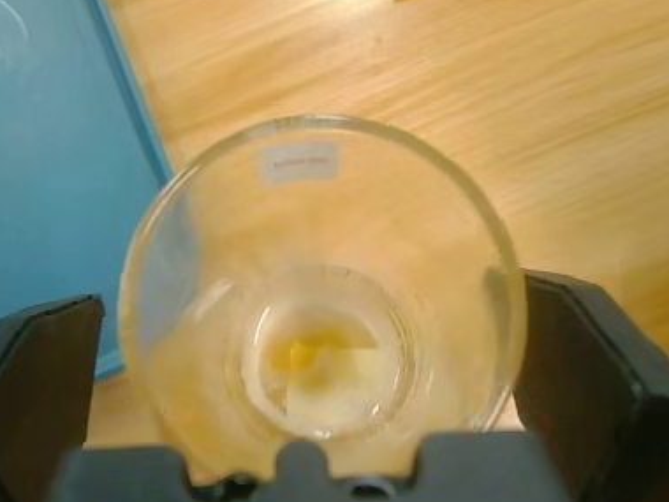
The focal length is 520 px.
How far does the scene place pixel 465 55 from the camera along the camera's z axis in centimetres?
20.6

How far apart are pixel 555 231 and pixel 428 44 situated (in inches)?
3.22

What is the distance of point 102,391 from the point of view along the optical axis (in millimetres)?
162

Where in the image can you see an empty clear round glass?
[319,293]

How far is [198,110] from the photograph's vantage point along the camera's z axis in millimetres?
198

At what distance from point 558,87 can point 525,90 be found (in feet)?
0.038

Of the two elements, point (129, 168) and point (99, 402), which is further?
point (129, 168)

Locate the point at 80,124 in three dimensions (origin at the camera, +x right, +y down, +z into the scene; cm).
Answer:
(-9.3, -4.6, 19.4)

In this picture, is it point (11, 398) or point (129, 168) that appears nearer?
point (11, 398)

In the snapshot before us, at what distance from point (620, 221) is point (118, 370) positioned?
172 mm

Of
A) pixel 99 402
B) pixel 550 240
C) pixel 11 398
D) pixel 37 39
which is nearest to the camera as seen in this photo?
pixel 11 398

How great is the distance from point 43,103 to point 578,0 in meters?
0.200

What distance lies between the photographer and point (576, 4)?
8.39 inches

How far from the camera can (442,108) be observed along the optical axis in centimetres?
19.9

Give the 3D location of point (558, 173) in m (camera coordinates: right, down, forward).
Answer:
(0.075, -0.025, 0.190)

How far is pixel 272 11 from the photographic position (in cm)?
21.2

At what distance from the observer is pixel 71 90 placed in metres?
0.198

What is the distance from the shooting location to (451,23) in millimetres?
210
